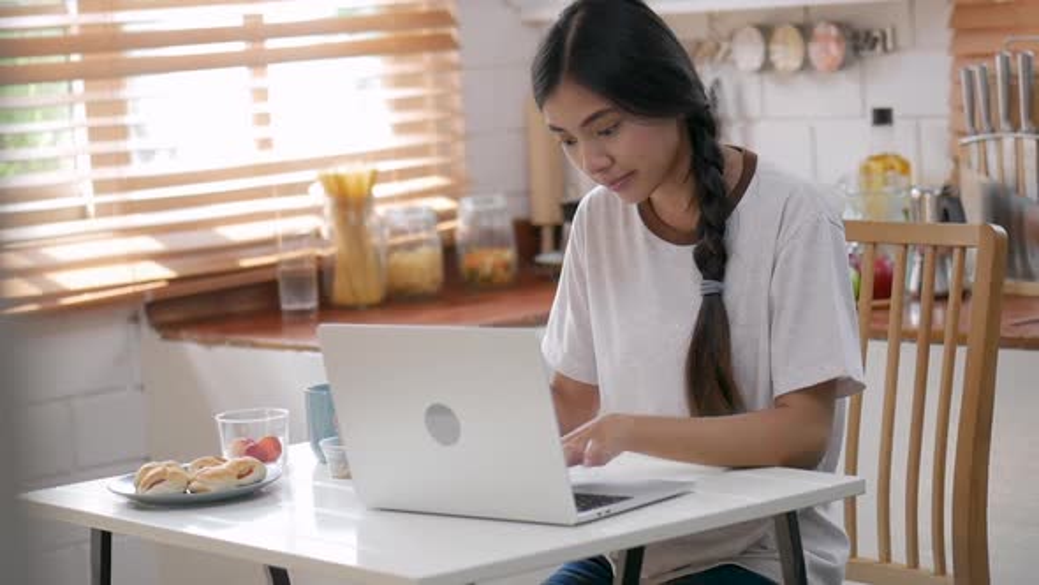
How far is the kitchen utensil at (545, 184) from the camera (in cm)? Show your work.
Edges: (533, 98), (541, 250)
Real size ≈ 34.6 cm
Size in pixels = √((541 - 533)² + (250 - 98)²) = 152 px
Focal length ≈ 1540 px
Distance from the camera = focal length · real size / size in pixels = 1540 · 34.6 / 152 = 350.6 cm
